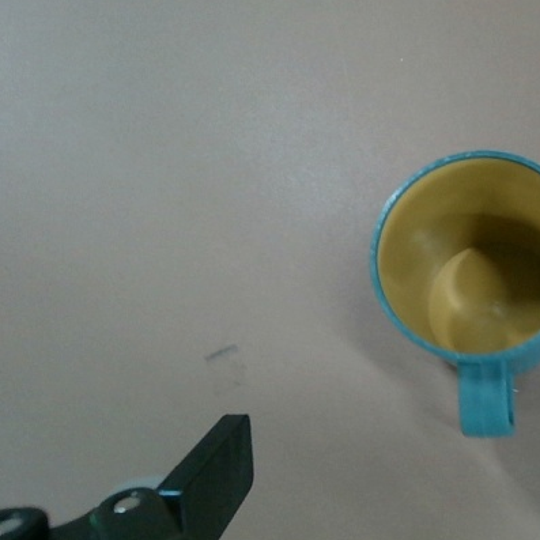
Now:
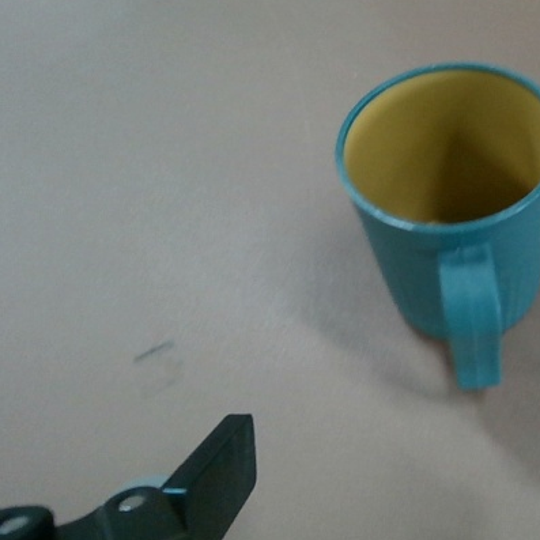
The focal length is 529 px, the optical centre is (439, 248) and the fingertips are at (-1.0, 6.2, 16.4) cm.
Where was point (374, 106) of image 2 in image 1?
[410, 193]
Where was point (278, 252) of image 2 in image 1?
[326, 264]
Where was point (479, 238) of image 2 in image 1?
[496, 361]
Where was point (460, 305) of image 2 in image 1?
[473, 406]
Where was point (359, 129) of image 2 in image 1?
[394, 217]
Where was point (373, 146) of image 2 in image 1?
[406, 223]
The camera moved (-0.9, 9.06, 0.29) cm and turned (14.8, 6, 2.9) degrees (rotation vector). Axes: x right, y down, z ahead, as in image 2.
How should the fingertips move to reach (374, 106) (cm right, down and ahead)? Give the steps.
Match in image 1: (410, 193)
Lens distortion: small
Without the rotation = (410, 193) rotated by (-14.8, -6, -2.9) degrees = (354, 334)
Parallax in y = 334 - 106 = 228 px
Pixels from centre = 334 - 248 = 86 px
Depth = (focal length * move down - pixels from centre * move ahead) / parallax = (529 * 9.06 - 86 * 0.29) / 228 = (4792.74 - 24.94) / 228 = 4767.8 / 228 = 20.9 cm
Right of the camera = (x - centre x) * depth / focal length = (374 - 439) * 20.9 / 529 = -2.6 cm
Down from the camera = (y - centre y) * depth / focal length = (106 - 248) * 20.9 / 529 = -5.6 cm
Offset = (right, down, depth) - fingertips = (-2.6, -5.6, 20.9) - (-1.0, 6.2, 16.4) = (-1.6, -11.8, 4.5) cm
Between the fingers? no
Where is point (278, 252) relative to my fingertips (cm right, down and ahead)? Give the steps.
Match in image 1: (326, 264)
Lens distortion: small
Without the rotation = (326, 264) rotated by (-14.8, -6, -2.9) degrees = (264, 415)
Parallax in y = 415 - 252 = 163 px
Pixels from centre = 415 - 248 = 167 px
Depth = (focal length * move down - pixels from centre * move ahead) / parallax = (529 * 9.06 - 167 * 0.29) / 163 = (4792.74 - 48.43) / 163 = 4744.31 / 163 = 29.1 cm
Right of the camera = (x - centre x) * depth / focal length = (278 - 439) * 29.1 / 529 = -8.9 cm
Down from the camera = (y - centre y) * depth / focal length = (252 - 248) * 29.1 / 529 = 0.2 cm
Offset = (right, down, depth) - fingertips = (-8.9, 0.2, 29.1) - (-1.0, 6.2, 16.4) = (-7.9, -6.0, 12.7) cm
Between the fingers? no
